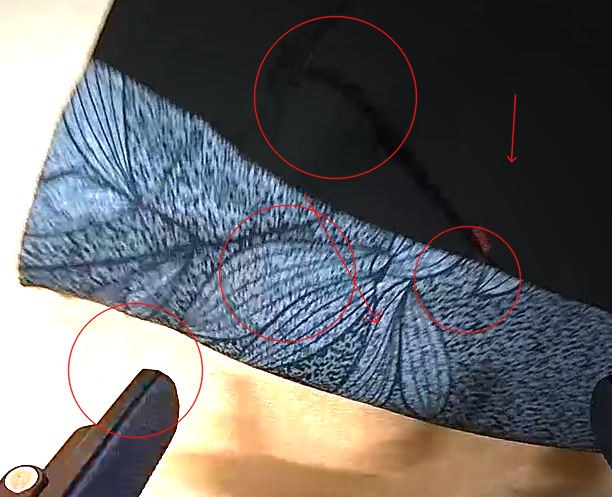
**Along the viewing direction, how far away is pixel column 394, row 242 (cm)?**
16.0 cm.

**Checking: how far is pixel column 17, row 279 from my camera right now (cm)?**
16.5 cm.

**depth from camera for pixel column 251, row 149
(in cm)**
15.3 cm.

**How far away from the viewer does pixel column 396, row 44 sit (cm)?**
16.1 cm.

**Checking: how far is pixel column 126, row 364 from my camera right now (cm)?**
17.2 cm.

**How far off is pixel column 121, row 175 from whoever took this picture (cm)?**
15.4 cm.

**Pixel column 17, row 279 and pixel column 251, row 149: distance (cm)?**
10.3 cm.

